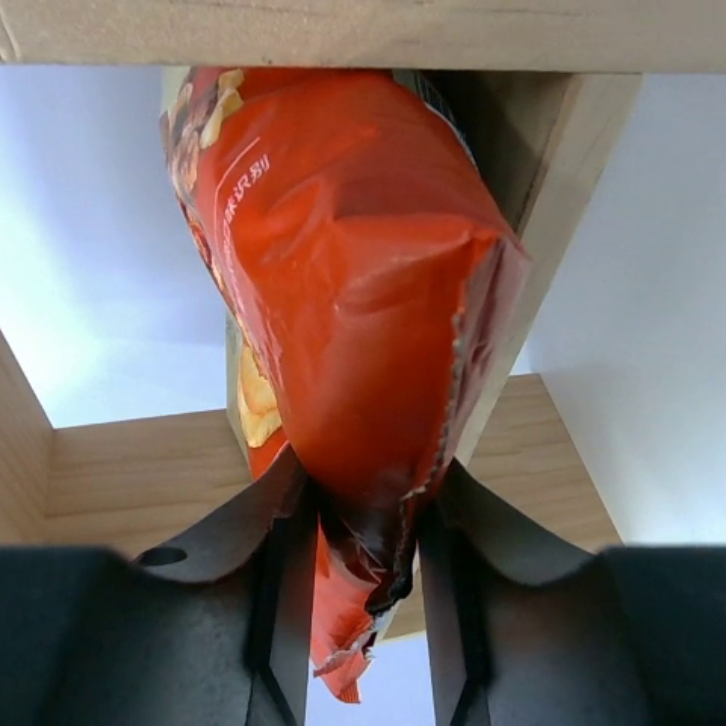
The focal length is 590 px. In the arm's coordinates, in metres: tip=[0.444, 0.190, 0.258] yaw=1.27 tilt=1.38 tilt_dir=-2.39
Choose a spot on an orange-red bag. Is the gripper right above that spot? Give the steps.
Orange-red bag: at (360, 250)
Going straight down, the gripper lands: right of the picture
Error right in the picture ≈ 0.059 m (measured in the arm's xy plane; from this camera angle, the point appears left of the landing spot)
Error up in the picture ≈ 0.059 m
Picture right, in the arm's axes = (cos(yaw), sin(yaw)) = (cos(1.27), sin(1.27)) = (0.296, 0.955)
Picture up, in the arm's axes = (-sin(yaw), cos(yaw)) = (-0.955, 0.296)
Move = error right * picture right + error up * picture up = 0.059 * (0.296, 0.955) + 0.059 * (-0.955, 0.296) = (-0.039, 0.074) m
Target = tip + move = (0.444, 0.190) + (-0.039, 0.074) = (0.405, 0.264) m
Distance to move = sqrt((-0.039)^2 + 0.074^2) = 0.084 m
Lined up (within 0.02 m)? 0.084 >= 0.02, so no
